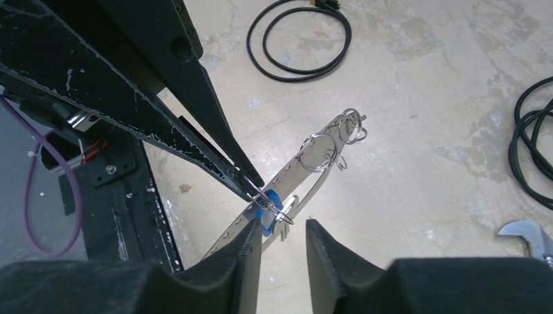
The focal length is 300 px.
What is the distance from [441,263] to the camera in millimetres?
33

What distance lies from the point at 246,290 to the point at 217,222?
33.0cm

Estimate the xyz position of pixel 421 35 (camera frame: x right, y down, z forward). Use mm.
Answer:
(231, -193, 467)

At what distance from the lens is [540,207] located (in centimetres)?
34.8

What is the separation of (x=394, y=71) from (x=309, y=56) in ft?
0.443

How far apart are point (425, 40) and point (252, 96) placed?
285mm

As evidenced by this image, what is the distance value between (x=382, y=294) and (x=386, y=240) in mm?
352

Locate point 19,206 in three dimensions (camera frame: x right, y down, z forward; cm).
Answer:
(-37.5, 7.3, 44.8)

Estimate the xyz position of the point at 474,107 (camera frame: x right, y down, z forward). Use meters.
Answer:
(0.278, -0.069, 0.409)

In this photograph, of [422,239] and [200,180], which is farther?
[200,180]

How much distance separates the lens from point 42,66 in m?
0.087

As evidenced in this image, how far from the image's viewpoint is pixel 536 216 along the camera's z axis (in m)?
0.345

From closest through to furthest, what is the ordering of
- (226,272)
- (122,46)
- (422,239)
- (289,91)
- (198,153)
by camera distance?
(226,272) < (122,46) < (198,153) < (422,239) < (289,91)

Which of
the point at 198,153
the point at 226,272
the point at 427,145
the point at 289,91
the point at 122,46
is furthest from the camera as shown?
the point at 289,91

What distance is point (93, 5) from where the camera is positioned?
0.307 feet

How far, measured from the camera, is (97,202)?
1.417 ft

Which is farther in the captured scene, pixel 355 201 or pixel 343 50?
pixel 343 50

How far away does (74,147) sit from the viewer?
463 mm

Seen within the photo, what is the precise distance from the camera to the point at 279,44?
500 millimetres

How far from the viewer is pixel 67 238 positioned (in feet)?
1.371

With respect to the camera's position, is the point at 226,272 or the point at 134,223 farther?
the point at 134,223

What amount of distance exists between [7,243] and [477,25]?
0.767 m

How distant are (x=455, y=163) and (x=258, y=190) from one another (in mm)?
334
